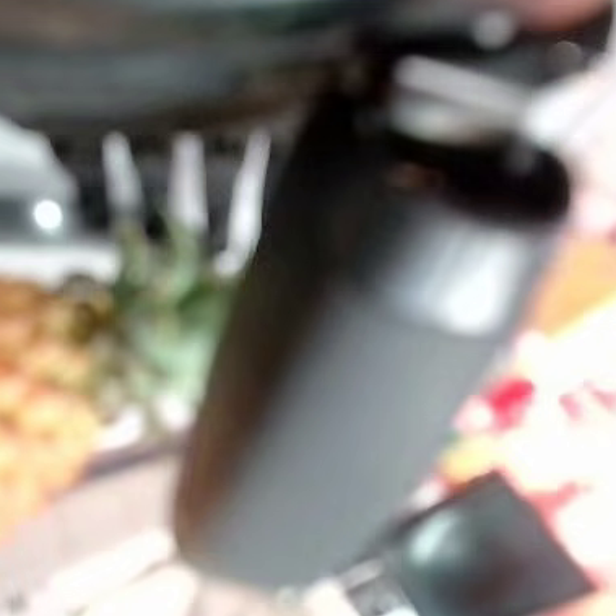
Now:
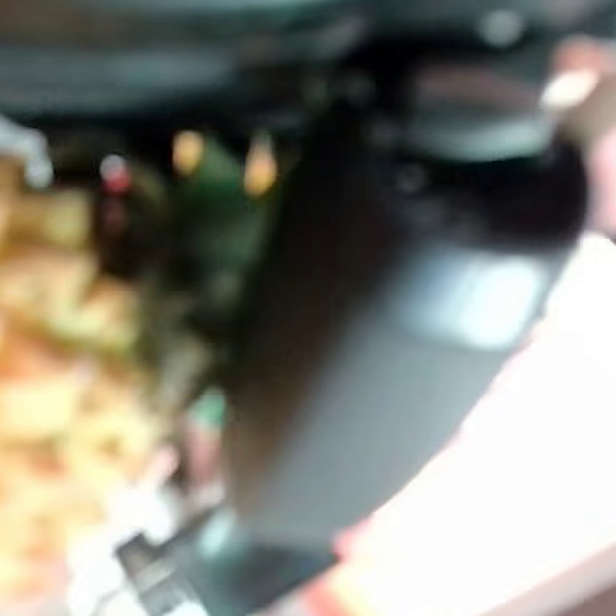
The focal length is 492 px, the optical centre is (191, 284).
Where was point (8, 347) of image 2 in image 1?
moved
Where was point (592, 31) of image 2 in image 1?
on the gripper
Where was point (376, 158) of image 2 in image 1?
on the gripper
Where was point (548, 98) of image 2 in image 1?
on the gripper
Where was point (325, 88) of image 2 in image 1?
on the gripper
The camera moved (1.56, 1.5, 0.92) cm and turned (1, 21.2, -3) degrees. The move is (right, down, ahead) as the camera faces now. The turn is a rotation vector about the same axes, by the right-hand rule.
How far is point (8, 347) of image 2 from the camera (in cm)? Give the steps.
Match in image 1: it moved, so can't triangulate
Estimated depth ≈ 7.5 cm
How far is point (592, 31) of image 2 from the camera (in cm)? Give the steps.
Match in image 1: it moves with the camera, so can't triangulate
Estimated depth ≈ 5.2 cm
